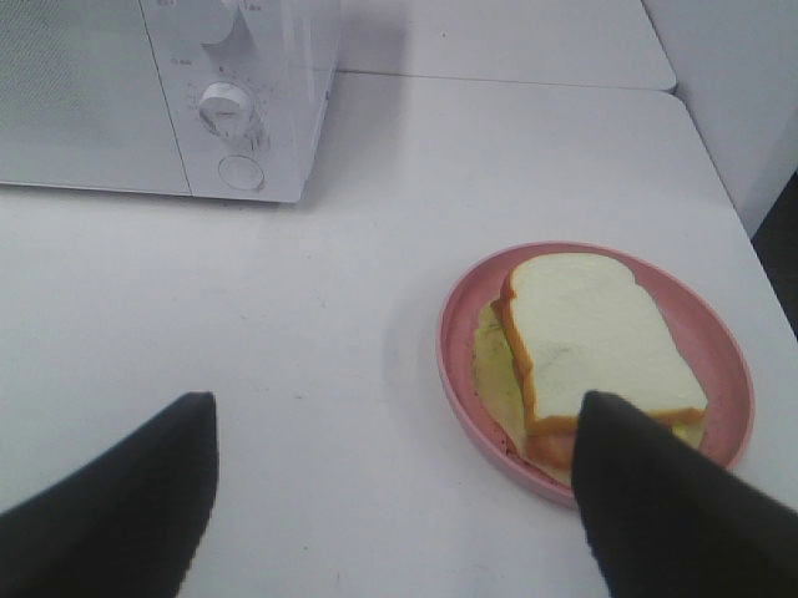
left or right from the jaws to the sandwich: right
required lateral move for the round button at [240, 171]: left
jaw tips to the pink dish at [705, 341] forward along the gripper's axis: 29.0 centimeters
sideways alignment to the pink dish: 22.1 centimeters right
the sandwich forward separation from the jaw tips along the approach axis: 26.1 centimeters
